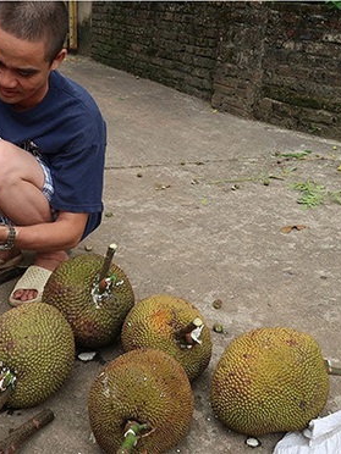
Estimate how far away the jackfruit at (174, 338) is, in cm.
168.5
